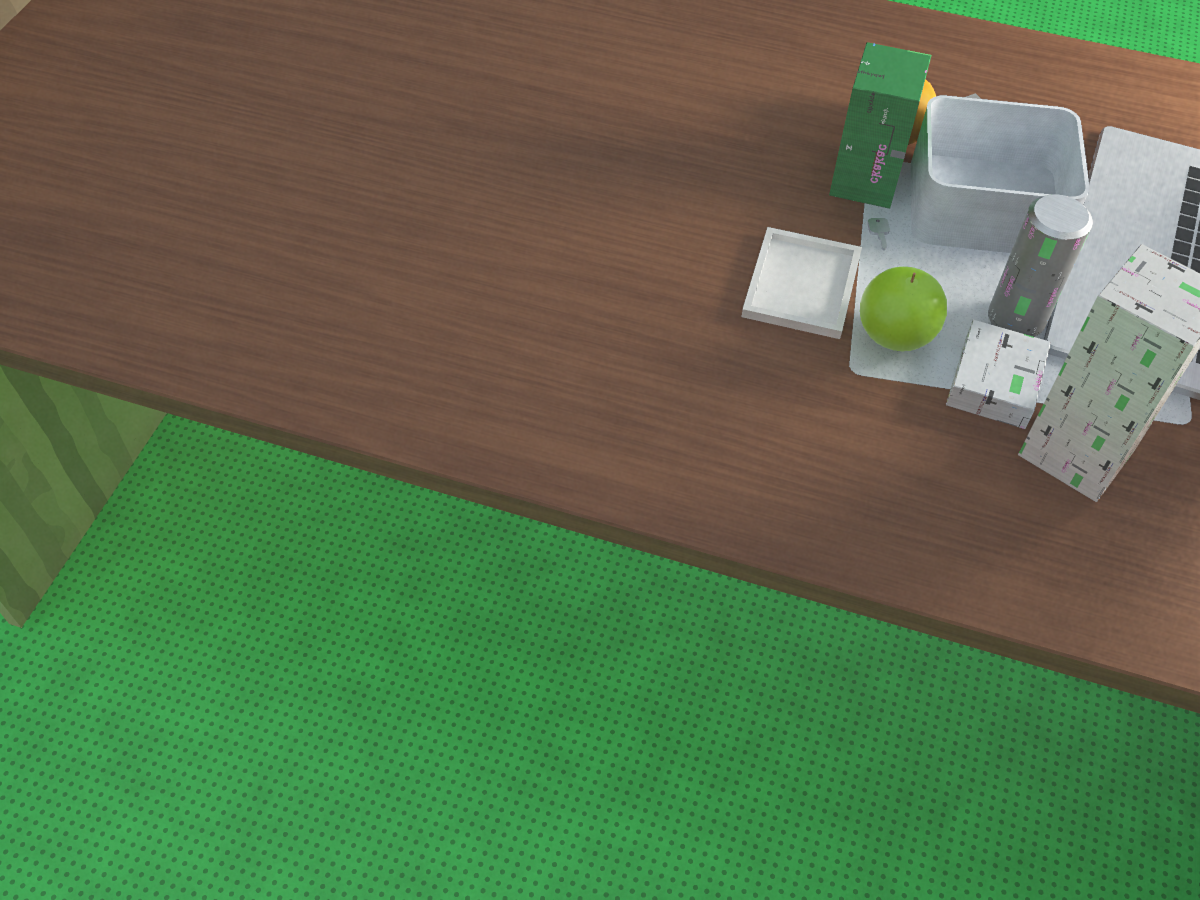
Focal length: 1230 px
Seen from the camera, the spot at pixel x=1037, y=332 lies at a depth of one hundred eleven centimetres.
Of the box seen at x=999, y=374 and the bin seen at x=994, y=161, the camera is closer to the box.
Depth comparison of the key seen at x=879, y=229 and the spot at pixel x=585, y=788: the farther is the spot at pixel x=585, y=788.
The extra depth of the spot at pixel x=991, y=73 over the spot at pixel x=674, y=452 is thirty centimetres.
Seen from the camera, the spot at pixel x=1046, y=449 lies at a depth of one hundred two centimetres.
From the viewpoint of this photo, the spot at pixel x=1004, y=155 is one hundred twenty-five centimetres away.
Along the camera's viewing axis, the spot at pixel x=309, y=121 is one hundred twenty-nine centimetres out.
